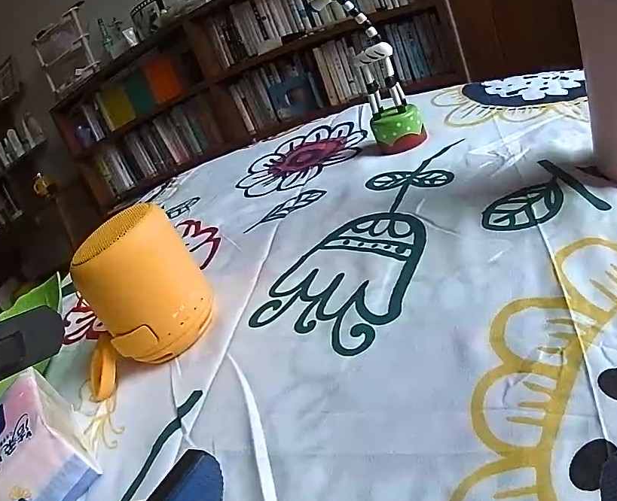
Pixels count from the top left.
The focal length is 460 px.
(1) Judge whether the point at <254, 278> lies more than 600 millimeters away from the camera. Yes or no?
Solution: No
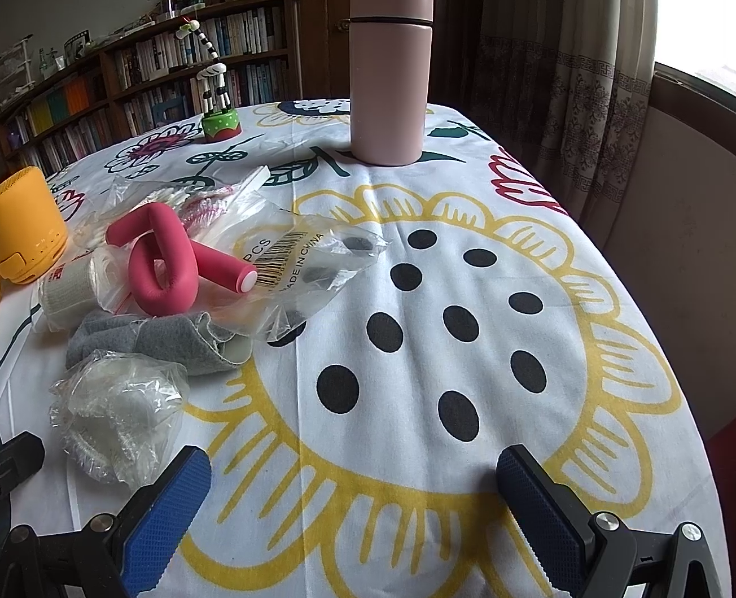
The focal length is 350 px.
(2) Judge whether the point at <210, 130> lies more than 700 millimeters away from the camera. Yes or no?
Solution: No
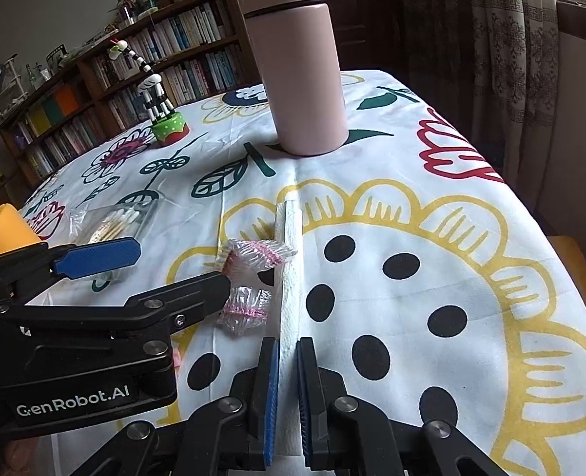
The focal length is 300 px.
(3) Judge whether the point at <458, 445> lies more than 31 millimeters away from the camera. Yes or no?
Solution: Yes
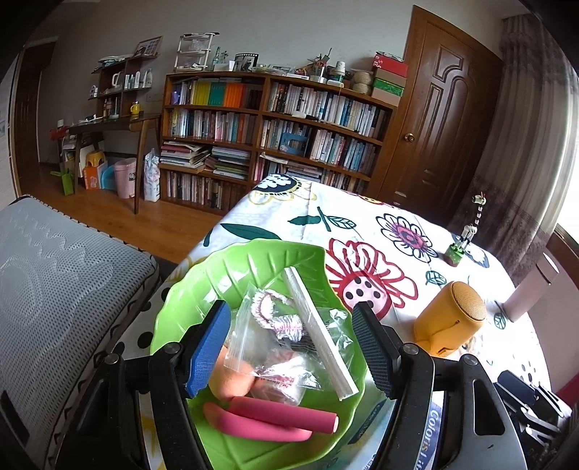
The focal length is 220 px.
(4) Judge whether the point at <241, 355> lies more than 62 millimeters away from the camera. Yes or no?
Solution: Yes
